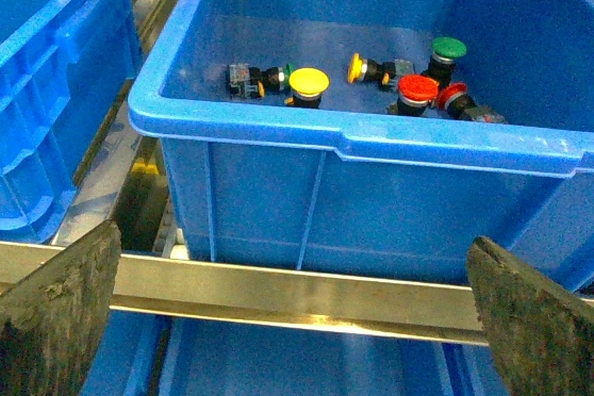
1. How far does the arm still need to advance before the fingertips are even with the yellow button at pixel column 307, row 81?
34.4 cm from the fingertips.
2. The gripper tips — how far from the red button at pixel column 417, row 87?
Roughly 41.6 cm.
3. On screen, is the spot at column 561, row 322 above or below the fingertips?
In the camera image, the spot at column 561, row 322 is below the fingertips.
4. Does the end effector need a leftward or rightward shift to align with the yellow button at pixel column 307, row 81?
The answer is right.
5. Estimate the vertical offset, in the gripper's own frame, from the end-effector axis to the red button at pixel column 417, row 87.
The gripper should go 10.9 cm down.
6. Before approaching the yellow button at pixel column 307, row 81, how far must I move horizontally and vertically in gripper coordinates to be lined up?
You'd move 5.1 cm right and 9.5 cm down.
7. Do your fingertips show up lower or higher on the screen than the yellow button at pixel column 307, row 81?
In the picture, the fingertips appear lower than the yellow button at pixel column 307, row 81.
